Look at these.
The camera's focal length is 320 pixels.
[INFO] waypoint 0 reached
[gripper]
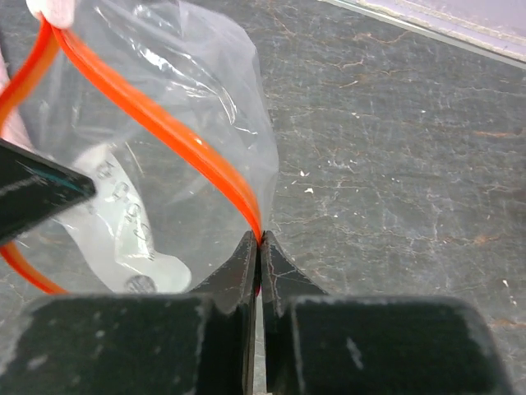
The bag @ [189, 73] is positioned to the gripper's left.
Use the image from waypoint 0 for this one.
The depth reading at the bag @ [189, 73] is 16.9 inches.
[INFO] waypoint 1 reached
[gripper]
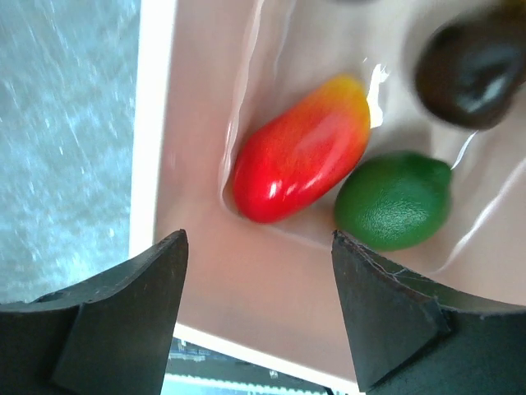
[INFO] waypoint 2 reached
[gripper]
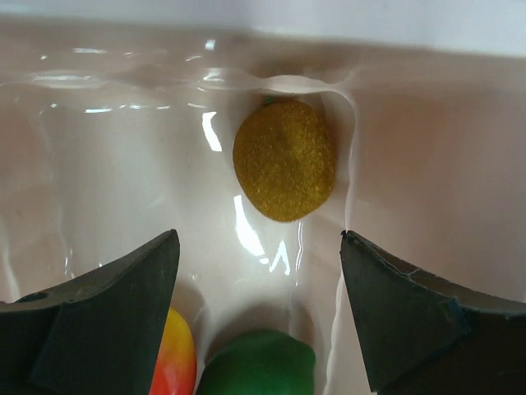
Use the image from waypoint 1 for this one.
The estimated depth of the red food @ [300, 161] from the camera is 8.0 inches.
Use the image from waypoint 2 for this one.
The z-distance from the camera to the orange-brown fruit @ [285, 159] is 6.7 inches.
